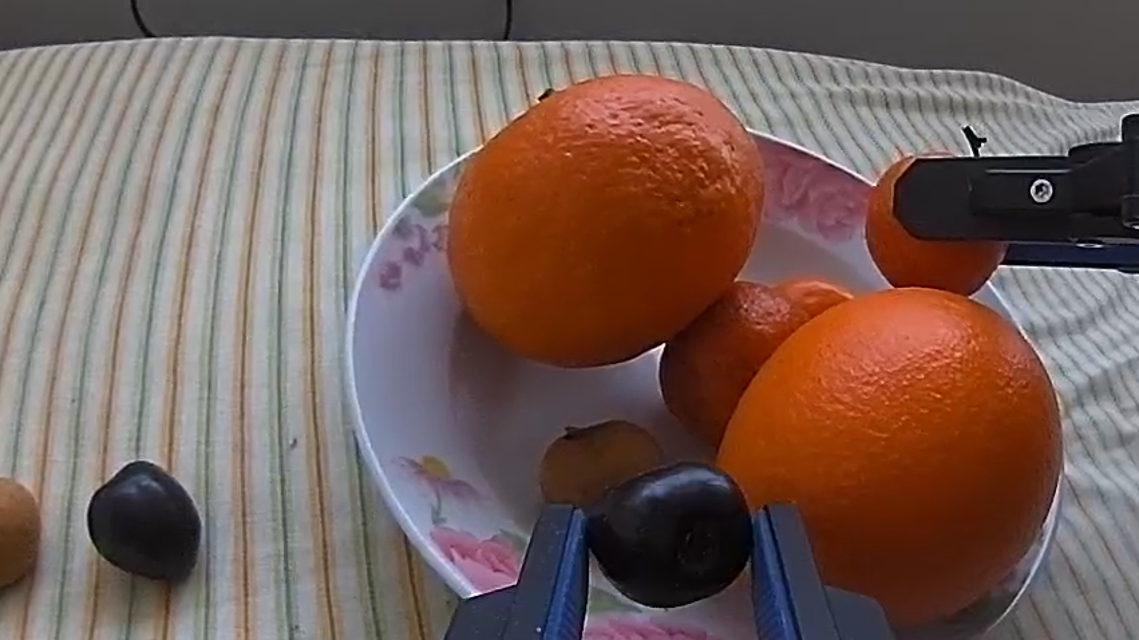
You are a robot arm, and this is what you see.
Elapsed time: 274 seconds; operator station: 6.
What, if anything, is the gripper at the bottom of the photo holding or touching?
The gripper is holding a dark, shiny, plum-like fruit between its jaws.

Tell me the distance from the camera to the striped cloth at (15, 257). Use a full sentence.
Seen from the camera, the striped cloth at (15, 257) lies at a depth of 190 millimetres.

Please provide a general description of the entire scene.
A white plate with a pink floral pattern rests on a striped cloth and holds several orange fruits and a small brownish one. A gripper in the foreground holds a dark fruit over the plate, while another black mechanical gripper reaches in from the right beside a small orange fruit. Another dark fruit and a partly visible brown object lie on the cloth to the left.

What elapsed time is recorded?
274 seconds.

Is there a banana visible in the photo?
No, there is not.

